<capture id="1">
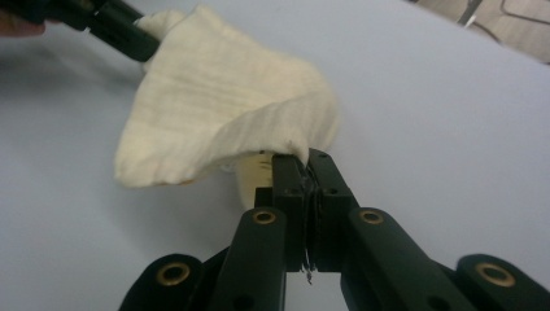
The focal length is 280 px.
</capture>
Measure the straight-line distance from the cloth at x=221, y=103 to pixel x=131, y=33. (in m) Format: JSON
{"estimate_m": 0.08}
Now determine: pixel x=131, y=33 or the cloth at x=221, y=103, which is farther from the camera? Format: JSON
{"estimate": "pixel x=131, y=33"}
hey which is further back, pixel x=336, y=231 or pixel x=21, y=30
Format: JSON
{"estimate": "pixel x=21, y=30"}
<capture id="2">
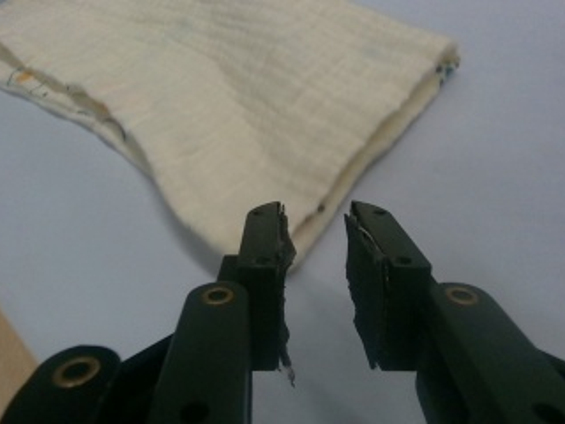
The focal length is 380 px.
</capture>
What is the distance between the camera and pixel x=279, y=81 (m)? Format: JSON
{"estimate_m": 0.19}
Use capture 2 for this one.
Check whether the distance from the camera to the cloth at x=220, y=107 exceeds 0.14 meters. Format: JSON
{"estimate": true}
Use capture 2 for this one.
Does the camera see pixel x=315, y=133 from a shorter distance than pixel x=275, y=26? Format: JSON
{"estimate": true}
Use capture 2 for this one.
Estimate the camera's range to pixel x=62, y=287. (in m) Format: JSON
{"estimate_m": 0.16}
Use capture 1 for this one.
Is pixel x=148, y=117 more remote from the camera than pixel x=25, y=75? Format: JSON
{"estimate": false}
